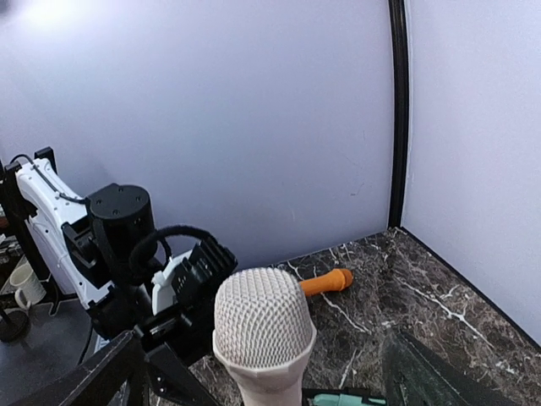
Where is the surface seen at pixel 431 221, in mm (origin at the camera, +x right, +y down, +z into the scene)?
(452, 47, 684)

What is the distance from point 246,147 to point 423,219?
1.699 ft

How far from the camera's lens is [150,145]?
0.58 metres

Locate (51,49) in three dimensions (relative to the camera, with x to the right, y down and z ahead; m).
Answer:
(-0.434, -0.316, 0.425)

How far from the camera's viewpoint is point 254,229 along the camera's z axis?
728 mm

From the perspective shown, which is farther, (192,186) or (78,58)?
(192,186)

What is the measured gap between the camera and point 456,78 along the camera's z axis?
1.609 ft

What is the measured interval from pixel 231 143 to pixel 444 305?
23.01 inches

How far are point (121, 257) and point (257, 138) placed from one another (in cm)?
46.0

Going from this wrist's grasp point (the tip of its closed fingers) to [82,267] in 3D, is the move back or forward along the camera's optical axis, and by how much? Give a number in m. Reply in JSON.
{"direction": "forward", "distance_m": 0.184}

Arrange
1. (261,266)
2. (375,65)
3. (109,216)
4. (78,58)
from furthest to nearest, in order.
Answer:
(261,266)
(375,65)
(78,58)
(109,216)

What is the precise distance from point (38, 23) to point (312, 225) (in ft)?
2.72

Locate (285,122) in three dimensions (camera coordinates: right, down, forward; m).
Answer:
(0.051, -0.184, 0.637)

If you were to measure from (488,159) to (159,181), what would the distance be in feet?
2.33

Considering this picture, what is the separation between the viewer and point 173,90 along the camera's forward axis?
0.54 meters

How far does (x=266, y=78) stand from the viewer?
584mm

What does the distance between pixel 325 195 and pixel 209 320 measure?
57.0 centimetres

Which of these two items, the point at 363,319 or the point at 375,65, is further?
the point at 375,65

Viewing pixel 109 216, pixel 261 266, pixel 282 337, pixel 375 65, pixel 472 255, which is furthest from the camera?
pixel 261 266

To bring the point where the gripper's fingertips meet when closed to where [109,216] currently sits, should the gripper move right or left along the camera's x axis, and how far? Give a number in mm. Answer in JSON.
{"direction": "left", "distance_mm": 127}

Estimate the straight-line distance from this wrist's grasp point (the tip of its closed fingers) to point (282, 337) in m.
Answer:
0.02

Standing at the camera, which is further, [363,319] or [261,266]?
[261,266]

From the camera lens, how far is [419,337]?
1.486 ft

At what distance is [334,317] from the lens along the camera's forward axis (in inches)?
21.28

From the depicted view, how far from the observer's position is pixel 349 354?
456 millimetres

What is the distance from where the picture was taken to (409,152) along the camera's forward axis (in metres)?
0.72

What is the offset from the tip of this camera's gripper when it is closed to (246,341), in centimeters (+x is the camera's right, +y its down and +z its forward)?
(-0.7, 0.3, 1.4)
